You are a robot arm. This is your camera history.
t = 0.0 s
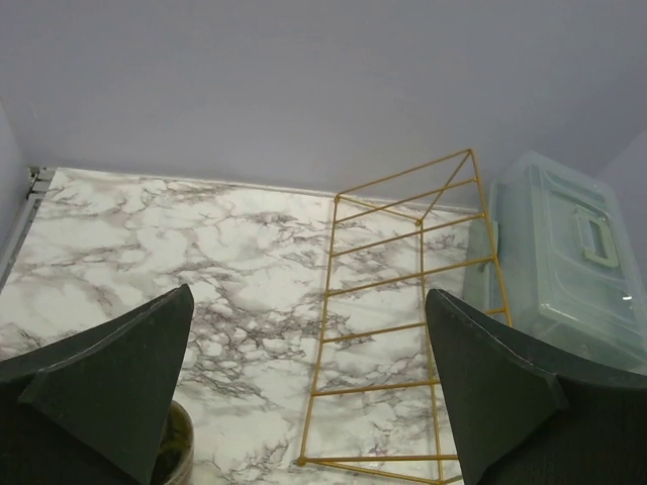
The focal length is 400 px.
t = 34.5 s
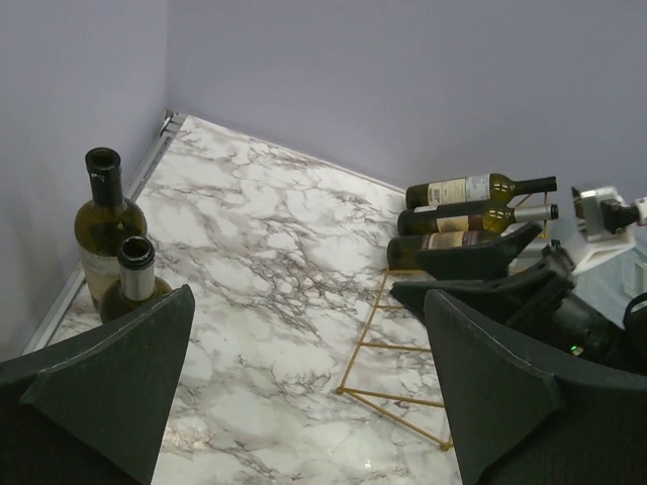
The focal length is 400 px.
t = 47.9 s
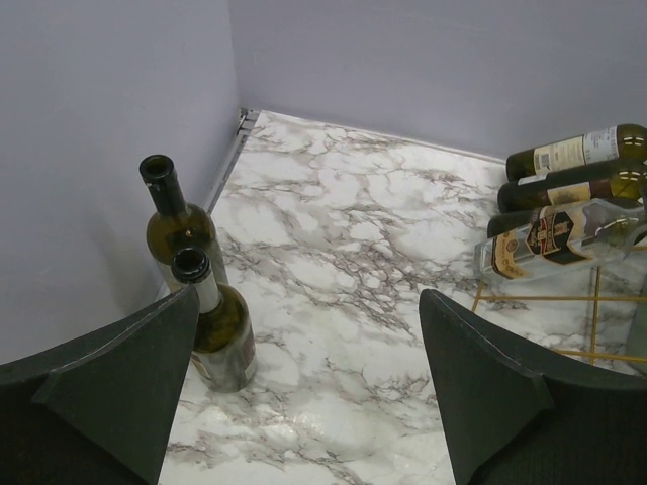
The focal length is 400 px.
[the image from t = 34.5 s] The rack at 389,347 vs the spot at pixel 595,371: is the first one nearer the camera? no
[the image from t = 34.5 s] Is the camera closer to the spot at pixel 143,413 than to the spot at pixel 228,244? yes
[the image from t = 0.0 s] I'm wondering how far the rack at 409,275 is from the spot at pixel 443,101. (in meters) ~0.328 m
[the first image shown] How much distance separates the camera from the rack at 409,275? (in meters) About 0.766 m from the camera.
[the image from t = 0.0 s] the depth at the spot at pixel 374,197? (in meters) It's 0.887 m away.
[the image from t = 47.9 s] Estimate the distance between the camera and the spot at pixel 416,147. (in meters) Close to 0.818 m.
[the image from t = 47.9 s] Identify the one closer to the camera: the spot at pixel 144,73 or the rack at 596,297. The spot at pixel 144,73 is in front.
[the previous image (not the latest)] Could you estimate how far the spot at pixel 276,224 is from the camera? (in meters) Close to 0.765 m.
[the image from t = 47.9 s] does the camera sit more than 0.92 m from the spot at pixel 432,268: no
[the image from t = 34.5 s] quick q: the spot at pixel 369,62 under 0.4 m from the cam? no
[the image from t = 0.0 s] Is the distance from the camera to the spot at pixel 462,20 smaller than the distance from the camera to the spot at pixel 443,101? yes
